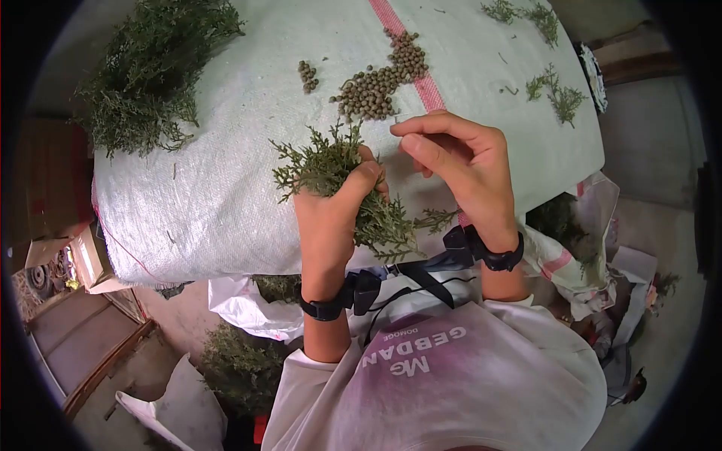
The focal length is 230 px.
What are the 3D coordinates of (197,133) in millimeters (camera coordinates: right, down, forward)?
(-215, -116, 234)

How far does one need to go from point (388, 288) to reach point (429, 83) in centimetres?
31.3

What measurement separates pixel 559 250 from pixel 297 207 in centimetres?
45.3

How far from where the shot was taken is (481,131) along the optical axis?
0.539ft

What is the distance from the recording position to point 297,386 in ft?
0.846

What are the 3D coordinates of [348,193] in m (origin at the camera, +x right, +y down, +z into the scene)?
(-0.009, -0.021, 0.175)

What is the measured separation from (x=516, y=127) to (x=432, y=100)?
0.467 ft

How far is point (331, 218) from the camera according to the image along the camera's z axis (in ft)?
0.608

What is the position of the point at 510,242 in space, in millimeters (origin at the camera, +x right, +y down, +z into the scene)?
(153, 22, 199)

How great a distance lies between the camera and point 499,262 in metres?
0.225

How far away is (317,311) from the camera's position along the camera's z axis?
0.246 m

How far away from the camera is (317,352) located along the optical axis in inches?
11.67

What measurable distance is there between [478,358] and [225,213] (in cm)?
34.5

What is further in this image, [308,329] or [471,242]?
[308,329]

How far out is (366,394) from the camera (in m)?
0.205

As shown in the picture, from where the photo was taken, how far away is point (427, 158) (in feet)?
0.568

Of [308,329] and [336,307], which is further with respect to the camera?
[308,329]

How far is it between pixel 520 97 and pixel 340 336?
18.17 inches

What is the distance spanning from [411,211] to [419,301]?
186 mm

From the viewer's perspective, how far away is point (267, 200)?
10.12 inches
